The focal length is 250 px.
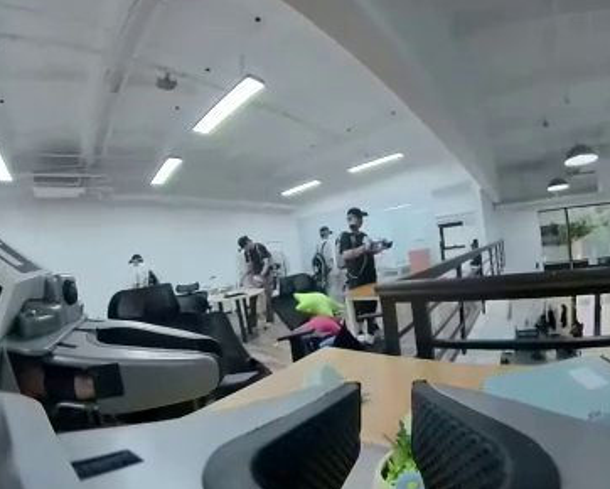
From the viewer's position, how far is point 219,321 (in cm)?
159.9

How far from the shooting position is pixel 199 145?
16.356ft

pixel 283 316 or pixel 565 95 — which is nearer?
pixel 283 316

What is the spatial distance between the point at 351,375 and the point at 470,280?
1.671 feet

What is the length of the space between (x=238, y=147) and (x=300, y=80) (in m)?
2.302

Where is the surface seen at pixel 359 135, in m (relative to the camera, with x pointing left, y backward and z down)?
(-1.024, -4.993, -2.253)

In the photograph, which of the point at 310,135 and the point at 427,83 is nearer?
the point at 427,83

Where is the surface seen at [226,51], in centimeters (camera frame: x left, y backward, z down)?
(105.2, -273.1, -221.3)

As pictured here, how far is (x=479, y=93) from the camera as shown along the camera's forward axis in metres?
2.971

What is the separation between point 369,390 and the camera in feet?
2.140

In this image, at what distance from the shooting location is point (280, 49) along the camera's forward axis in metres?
2.760

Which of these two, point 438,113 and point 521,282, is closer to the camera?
point 521,282

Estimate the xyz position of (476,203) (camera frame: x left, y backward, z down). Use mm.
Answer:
(-3263, -4179, -870)

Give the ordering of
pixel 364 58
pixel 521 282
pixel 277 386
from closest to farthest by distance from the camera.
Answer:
pixel 521 282, pixel 277 386, pixel 364 58

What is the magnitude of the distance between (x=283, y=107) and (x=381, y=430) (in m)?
4.446

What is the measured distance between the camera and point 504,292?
0.611 metres

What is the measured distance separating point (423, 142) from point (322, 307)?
14.246ft

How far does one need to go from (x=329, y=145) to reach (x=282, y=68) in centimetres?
254.3

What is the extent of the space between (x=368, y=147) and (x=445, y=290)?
5050 mm

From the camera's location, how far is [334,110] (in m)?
4.109

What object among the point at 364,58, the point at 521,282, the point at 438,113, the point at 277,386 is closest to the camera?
the point at 521,282

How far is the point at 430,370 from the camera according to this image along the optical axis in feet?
2.194

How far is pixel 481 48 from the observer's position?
216.6 centimetres
